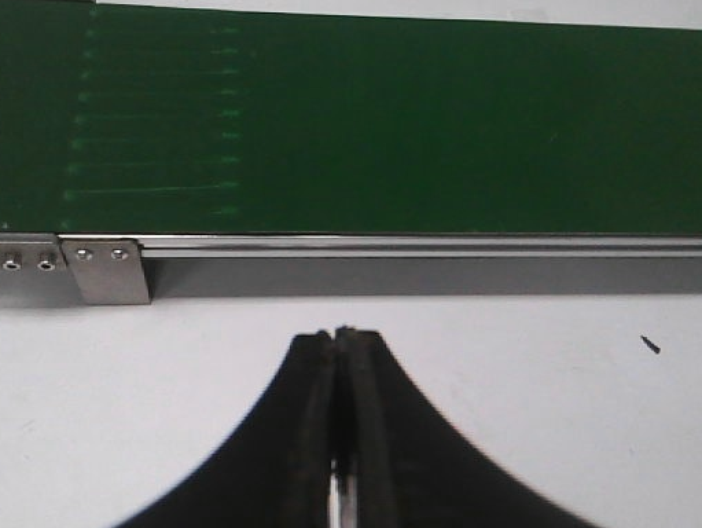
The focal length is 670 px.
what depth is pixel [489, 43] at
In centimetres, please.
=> approximately 39.6 centimetres
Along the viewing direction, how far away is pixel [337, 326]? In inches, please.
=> approximately 14.8 inches
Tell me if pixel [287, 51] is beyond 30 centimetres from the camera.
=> yes
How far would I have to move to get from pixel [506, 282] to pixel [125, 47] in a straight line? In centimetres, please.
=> approximately 25.3 centimetres
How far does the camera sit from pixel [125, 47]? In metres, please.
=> approximately 0.357 metres
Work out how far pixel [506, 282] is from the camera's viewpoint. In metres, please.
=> approximately 0.403 metres
